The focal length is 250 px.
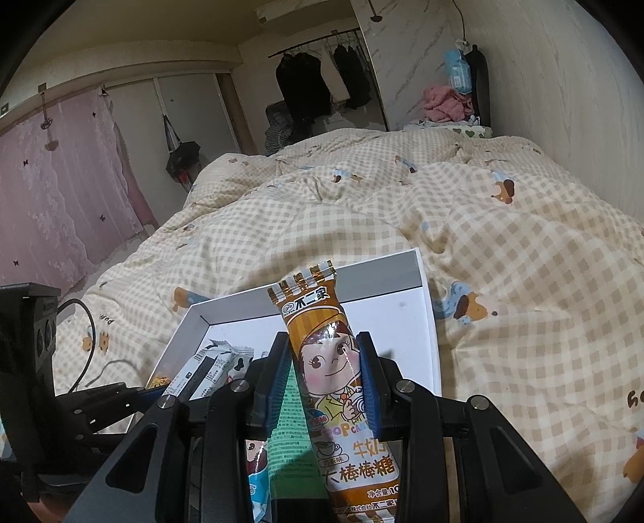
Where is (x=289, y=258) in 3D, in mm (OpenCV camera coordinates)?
(-36, -17, 252)

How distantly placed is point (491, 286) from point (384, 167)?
1.469 ft

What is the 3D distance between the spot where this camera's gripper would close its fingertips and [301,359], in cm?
2.3

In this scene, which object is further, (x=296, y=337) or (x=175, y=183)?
(x=175, y=183)

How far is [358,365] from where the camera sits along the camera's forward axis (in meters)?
0.104

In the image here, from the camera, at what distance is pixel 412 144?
1.956ft

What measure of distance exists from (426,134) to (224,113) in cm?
231.5

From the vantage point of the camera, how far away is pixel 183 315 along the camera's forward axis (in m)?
0.278

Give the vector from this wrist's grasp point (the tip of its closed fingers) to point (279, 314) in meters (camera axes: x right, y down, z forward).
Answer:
(-0.048, 0.003, 0.119)

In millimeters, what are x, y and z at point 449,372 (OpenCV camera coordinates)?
(78, 60, 133)

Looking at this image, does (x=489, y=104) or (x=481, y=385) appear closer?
(x=481, y=385)

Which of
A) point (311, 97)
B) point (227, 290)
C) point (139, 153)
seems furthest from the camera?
point (311, 97)

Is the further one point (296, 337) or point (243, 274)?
point (243, 274)

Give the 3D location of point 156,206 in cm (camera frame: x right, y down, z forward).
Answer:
(-123.2, -51.1, 146.7)

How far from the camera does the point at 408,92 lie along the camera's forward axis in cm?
137.6

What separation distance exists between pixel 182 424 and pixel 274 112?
2734 millimetres

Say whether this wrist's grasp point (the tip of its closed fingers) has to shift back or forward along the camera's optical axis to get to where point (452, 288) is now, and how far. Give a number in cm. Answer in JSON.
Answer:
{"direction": "forward", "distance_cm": 4.2}

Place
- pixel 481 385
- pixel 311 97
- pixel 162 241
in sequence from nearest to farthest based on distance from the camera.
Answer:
pixel 481 385 < pixel 162 241 < pixel 311 97

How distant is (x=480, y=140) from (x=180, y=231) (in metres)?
1.024

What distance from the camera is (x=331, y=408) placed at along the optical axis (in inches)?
3.76

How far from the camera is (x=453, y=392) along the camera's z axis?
0.395 feet

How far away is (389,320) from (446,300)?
0.155ft

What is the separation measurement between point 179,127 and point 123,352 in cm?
211.5

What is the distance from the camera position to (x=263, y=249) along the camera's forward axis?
30.6cm

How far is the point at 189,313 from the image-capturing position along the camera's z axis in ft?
0.884

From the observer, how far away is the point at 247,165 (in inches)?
31.37

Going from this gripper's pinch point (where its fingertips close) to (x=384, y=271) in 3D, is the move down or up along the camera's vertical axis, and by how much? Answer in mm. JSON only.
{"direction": "up", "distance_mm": 40}
